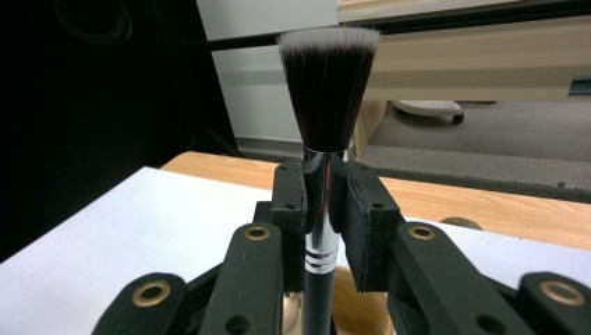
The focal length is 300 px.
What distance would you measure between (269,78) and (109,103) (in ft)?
2.441

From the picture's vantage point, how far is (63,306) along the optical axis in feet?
1.103

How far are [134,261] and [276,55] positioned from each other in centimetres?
129.7

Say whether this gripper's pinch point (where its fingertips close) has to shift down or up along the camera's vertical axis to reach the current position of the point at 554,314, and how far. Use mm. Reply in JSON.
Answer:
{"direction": "down", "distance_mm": 17}

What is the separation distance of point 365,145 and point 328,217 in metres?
1.629

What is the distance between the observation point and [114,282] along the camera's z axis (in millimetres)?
353

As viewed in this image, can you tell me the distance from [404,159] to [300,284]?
1.544 metres

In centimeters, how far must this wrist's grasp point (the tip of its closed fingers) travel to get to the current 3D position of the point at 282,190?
2.9

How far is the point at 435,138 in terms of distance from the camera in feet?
5.346

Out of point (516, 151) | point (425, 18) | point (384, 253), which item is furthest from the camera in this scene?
point (516, 151)

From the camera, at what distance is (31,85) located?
3.446 feet

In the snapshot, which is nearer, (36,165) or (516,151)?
(36,165)

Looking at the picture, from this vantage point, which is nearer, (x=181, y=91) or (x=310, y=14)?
(x=310, y=14)

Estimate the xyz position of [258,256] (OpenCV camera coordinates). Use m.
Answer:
(-0.008, 0.018, 0.063)

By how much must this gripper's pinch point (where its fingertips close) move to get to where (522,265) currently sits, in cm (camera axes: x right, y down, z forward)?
(19.9, 8.4, 16.3)

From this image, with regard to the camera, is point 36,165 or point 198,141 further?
point 198,141

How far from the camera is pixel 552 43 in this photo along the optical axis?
3.351 ft

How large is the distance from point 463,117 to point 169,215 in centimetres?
173.8

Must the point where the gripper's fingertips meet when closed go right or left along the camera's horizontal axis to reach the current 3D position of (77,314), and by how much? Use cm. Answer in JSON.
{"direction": "left", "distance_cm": 24.2}

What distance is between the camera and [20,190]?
1050mm

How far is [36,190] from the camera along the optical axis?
109.1cm

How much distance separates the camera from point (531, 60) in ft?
3.516

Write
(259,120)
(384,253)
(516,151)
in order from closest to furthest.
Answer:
(384,253), (516,151), (259,120)

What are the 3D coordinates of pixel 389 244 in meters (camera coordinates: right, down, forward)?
(0.024, 0.020, 0.076)

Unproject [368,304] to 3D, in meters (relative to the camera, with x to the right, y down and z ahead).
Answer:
(0.053, 0.098, 0.216)

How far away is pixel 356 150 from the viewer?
61.44 inches

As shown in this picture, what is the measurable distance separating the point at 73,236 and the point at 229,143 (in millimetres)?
1237
